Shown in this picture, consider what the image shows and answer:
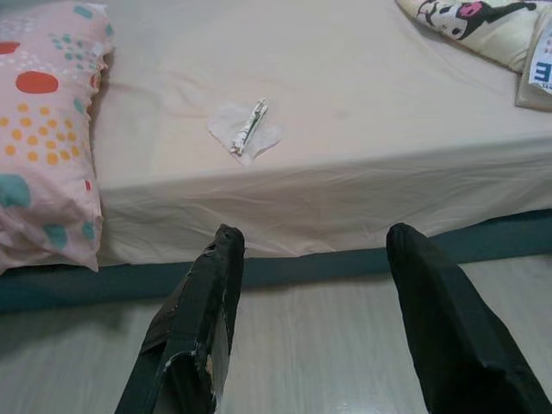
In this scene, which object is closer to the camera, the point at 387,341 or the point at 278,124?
the point at 278,124

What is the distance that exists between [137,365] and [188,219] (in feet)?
1.946

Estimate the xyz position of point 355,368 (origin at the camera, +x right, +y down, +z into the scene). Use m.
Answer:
(0.170, 0.357, 0.778)

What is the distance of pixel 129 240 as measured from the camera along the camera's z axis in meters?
0.665

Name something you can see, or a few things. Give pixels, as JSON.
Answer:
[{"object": "small clear wrapper", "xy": [243, 132]}]

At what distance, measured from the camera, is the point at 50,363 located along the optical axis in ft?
2.786

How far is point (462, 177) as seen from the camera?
0.609 m

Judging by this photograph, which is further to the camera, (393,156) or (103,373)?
(103,373)

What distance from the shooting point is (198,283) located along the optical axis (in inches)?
2.94

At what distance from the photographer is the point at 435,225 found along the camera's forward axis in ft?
2.272

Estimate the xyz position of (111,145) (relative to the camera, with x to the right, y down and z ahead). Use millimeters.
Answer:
(-306, -113, 647)

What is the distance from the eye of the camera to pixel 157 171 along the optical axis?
600 millimetres

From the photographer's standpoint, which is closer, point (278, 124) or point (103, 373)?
point (278, 124)

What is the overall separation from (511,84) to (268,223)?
52.6 centimetres

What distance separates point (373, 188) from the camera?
2.012 ft

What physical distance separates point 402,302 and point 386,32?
87.2 centimetres

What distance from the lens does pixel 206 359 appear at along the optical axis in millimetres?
66

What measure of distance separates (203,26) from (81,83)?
407 mm
